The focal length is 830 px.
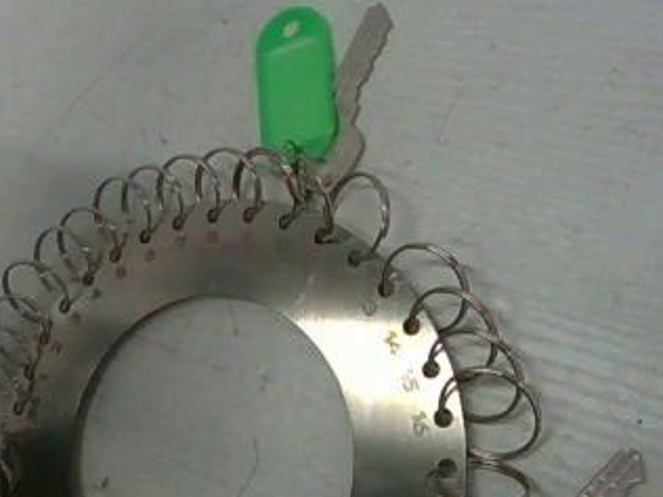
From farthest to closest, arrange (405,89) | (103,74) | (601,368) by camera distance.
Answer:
(103,74) → (405,89) → (601,368)

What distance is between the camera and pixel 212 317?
215 millimetres

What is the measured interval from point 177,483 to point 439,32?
0.130 metres

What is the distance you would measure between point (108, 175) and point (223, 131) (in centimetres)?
4.0

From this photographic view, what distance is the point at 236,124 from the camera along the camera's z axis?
0.734ft

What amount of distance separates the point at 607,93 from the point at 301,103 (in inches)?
2.81

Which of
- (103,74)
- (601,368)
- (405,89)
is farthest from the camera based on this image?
(103,74)

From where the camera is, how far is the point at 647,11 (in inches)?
7.37

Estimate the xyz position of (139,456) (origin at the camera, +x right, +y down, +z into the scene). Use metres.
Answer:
(-0.052, 0.056, 0.216)

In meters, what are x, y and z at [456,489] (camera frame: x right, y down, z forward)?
(0.027, 0.052, 0.179)

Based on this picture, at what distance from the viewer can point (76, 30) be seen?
25.4cm

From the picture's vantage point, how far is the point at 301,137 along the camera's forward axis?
0.692 ft

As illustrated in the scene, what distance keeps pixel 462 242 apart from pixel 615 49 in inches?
2.04

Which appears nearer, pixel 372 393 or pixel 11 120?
pixel 372 393

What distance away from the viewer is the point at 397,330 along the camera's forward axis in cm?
19.3

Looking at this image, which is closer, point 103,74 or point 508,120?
point 508,120

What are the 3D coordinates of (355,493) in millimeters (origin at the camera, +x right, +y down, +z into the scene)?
(5, 56, 188)

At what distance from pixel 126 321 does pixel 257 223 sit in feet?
0.154

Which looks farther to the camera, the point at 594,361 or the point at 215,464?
the point at 215,464

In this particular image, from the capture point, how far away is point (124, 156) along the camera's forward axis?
0.237 meters

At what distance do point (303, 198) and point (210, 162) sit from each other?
1.23 inches

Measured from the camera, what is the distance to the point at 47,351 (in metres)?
0.233

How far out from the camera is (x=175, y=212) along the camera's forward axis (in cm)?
22.5
